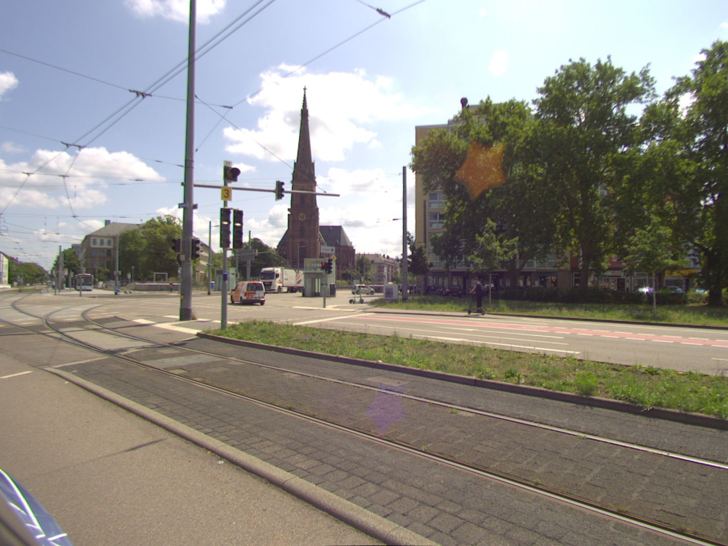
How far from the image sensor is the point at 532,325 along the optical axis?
18816mm

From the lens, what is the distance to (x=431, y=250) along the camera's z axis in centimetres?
6198

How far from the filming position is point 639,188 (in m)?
29.9

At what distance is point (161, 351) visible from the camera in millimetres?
10773

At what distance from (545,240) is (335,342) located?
95.2ft

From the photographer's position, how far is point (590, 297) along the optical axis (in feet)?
123

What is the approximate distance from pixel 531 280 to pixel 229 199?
172 feet

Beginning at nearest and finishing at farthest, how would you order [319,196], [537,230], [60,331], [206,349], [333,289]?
[206,349] → [60,331] → [319,196] → [537,230] → [333,289]

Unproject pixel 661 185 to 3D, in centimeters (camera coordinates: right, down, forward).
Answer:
(1940, -550, 2883)

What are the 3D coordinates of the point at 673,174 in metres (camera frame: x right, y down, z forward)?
(20.26, -6.24, 28.97)

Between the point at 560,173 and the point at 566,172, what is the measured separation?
1.78 ft

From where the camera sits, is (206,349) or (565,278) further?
(565,278)

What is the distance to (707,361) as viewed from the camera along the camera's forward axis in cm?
884

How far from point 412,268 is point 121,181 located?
23.0m

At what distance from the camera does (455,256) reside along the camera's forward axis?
5110 centimetres

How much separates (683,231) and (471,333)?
23694 millimetres

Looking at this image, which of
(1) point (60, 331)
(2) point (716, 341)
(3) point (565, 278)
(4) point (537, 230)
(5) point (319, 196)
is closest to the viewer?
(2) point (716, 341)

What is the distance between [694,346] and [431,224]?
5106 cm

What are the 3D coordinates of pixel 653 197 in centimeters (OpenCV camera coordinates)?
(2326, -589, 3553)

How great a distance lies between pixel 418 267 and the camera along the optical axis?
128 ft

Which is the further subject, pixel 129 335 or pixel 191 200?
pixel 191 200

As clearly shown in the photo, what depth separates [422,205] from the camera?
204 feet
